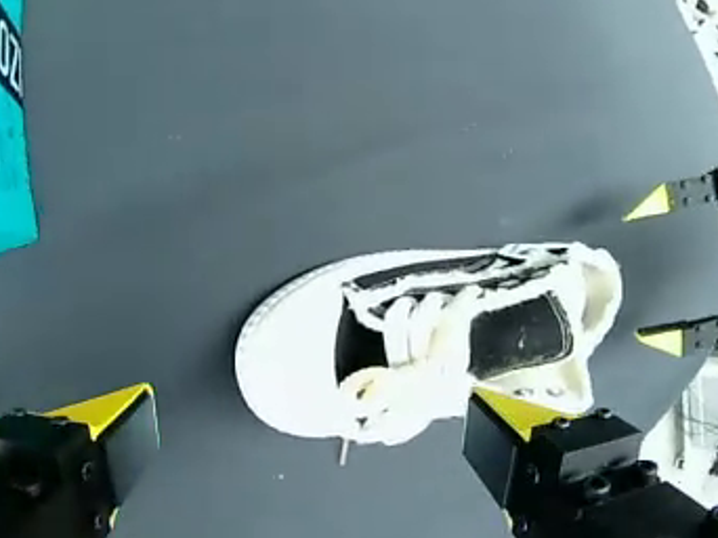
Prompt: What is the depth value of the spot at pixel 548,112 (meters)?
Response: 0.33 m

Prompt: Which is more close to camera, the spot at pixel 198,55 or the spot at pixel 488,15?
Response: The spot at pixel 198,55

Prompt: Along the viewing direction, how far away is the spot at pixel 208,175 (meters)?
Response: 0.25 m

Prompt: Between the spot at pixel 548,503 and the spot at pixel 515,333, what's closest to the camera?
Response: The spot at pixel 548,503

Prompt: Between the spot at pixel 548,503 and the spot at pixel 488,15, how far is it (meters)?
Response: 0.37 m

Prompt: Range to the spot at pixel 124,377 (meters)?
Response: 0.23 m

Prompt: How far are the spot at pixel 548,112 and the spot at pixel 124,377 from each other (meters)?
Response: 0.37 m

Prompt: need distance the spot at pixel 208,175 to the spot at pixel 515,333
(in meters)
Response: 0.19 m

